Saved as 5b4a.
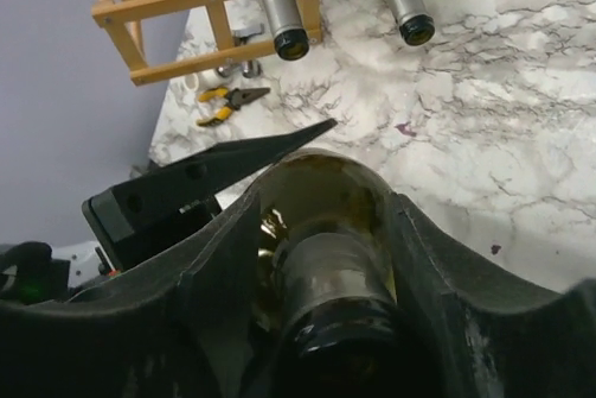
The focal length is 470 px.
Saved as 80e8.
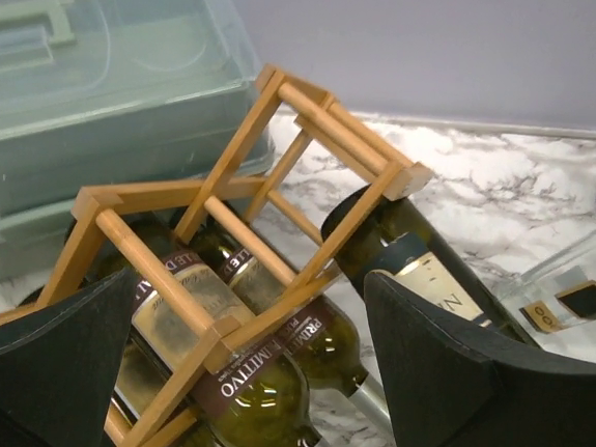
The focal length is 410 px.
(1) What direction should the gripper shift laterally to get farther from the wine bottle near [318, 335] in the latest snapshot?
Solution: left
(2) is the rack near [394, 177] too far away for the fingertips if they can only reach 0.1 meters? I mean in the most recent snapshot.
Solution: Yes
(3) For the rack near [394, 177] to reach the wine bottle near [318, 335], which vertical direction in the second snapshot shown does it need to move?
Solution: down
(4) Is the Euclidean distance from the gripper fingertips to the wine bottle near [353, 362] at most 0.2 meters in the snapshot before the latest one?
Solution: Yes
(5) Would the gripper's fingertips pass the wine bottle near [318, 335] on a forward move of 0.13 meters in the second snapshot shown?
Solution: Yes
